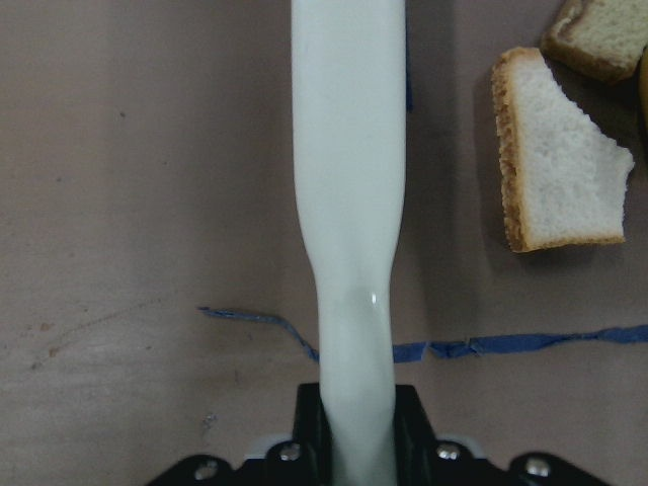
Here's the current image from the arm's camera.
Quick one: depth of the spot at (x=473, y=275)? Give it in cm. 26.2
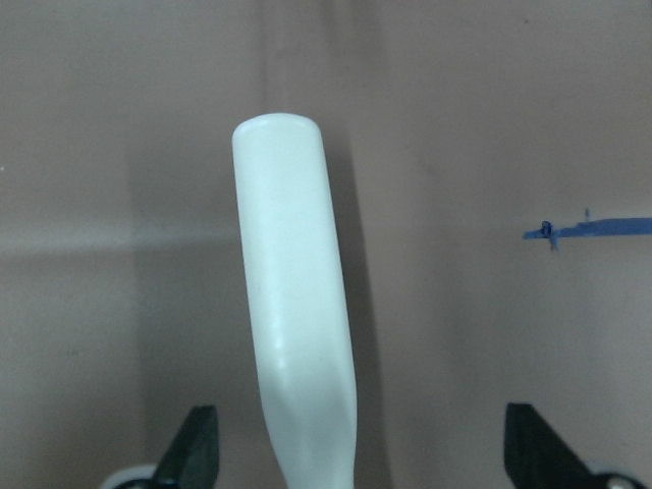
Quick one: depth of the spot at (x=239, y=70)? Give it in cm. 26.0
